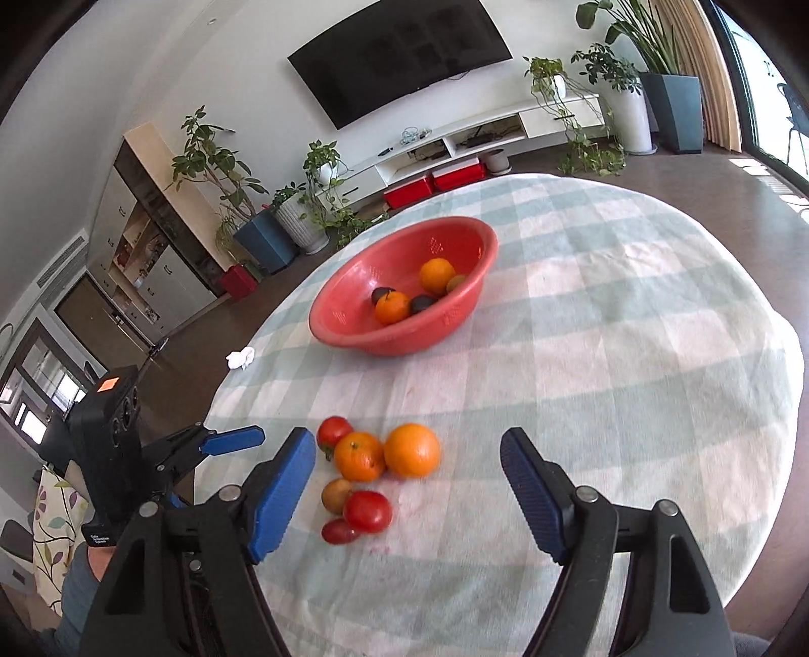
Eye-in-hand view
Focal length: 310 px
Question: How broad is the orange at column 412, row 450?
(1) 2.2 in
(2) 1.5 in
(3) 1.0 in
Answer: 2

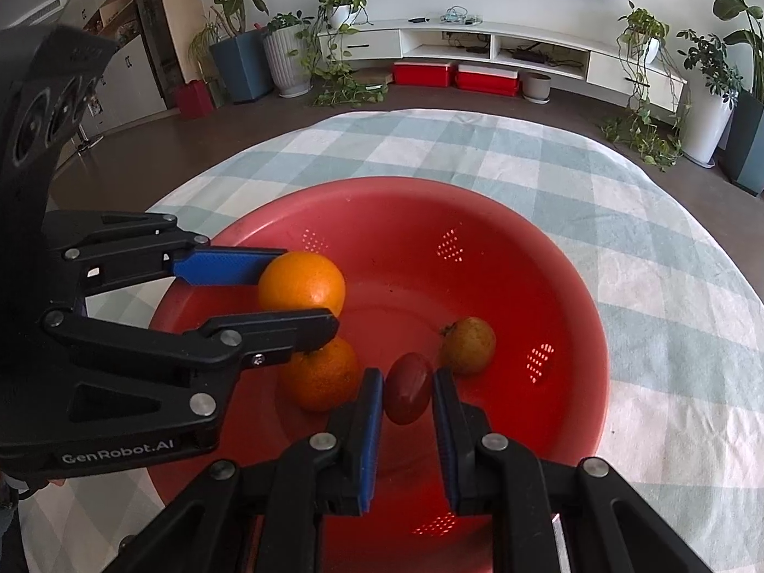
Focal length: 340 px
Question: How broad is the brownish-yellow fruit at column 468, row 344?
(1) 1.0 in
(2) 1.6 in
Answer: 1

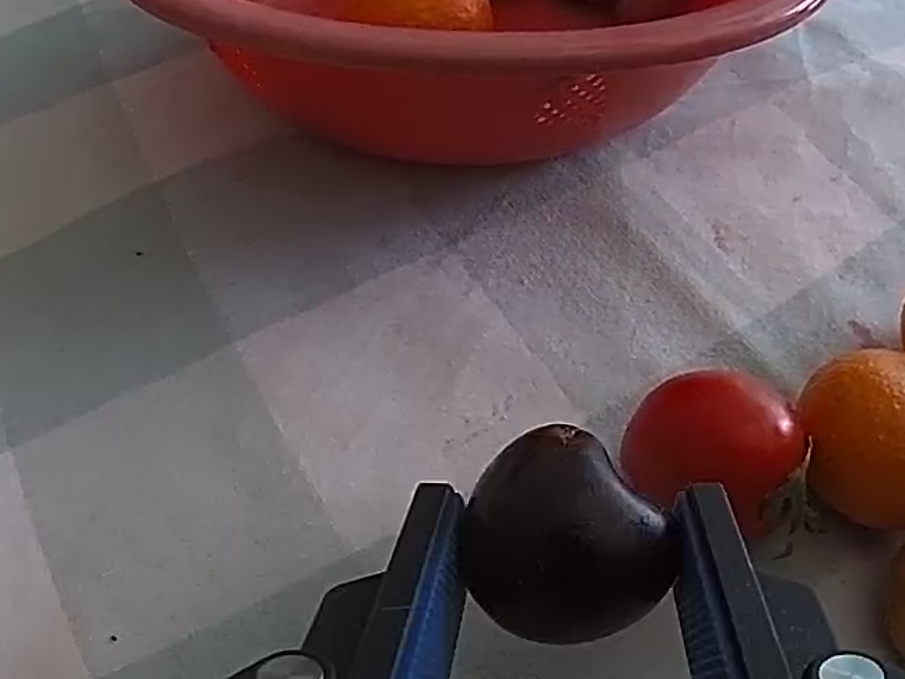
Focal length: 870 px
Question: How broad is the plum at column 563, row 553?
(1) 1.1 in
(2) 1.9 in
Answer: 1

